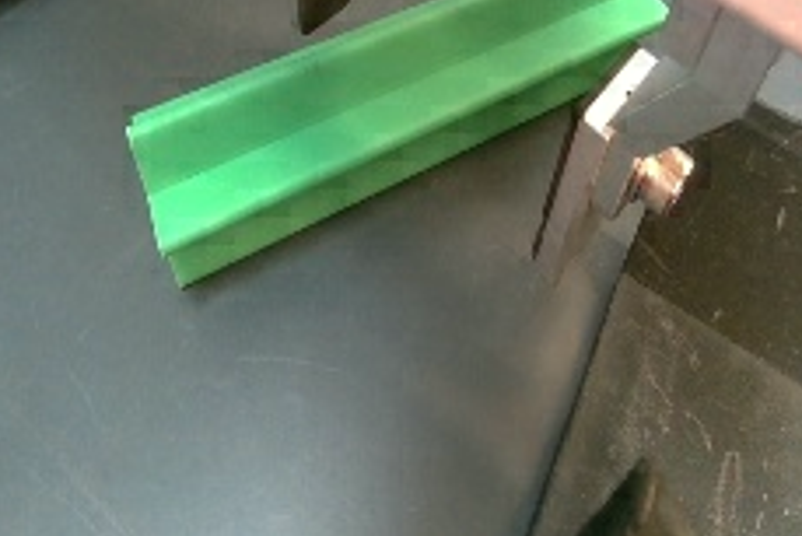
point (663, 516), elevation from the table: 0.073 metres
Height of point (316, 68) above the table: 0.031 metres
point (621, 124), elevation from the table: 0.045 metres
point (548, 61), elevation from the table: 0.022 metres
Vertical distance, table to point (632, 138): 0.044 metres
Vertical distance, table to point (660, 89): 0.053 metres
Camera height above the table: 0.121 metres
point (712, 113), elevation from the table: 0.055 metres
